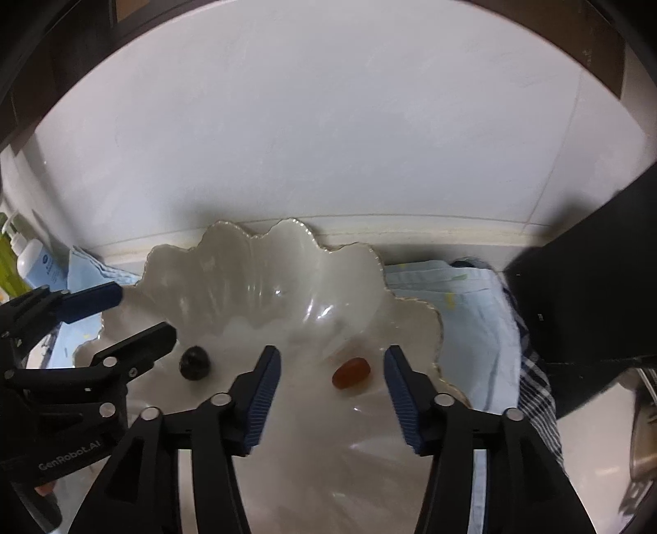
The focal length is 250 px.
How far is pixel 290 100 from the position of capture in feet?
0.415

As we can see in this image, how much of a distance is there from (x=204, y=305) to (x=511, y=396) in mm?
271

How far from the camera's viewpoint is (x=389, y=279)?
0.216 m

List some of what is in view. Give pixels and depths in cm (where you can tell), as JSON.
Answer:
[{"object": "light blue cloth", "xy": [451, 296], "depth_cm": 18.7}, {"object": "green bottle", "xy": [8, 263]}, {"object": "small red oval fruit", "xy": [351, 371], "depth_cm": 16.9}, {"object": "checked cloth", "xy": [534, 369], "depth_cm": 16.0}, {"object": "black block", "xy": [591, 279]}, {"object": "dark round fruit", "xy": [196, 363], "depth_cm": 16.4}]

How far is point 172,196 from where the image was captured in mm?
178

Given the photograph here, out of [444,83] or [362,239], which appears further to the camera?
[362,239]

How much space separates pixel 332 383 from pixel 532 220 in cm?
25.5

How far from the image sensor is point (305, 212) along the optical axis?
0.205 meters

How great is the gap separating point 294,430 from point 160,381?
0.403 feet

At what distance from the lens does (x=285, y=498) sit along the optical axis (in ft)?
0.407

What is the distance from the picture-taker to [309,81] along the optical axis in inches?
4.57

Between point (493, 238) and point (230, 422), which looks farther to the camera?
point (493, 238)

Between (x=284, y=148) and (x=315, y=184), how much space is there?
38 mm

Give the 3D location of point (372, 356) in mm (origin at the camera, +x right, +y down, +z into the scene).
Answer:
(28, 51, 169)

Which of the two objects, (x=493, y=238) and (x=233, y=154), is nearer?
(x=233, y=154)

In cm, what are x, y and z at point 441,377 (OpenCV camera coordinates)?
(6.1, 5.3, 12.6)

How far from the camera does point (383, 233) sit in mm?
214

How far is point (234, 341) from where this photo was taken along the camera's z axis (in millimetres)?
196
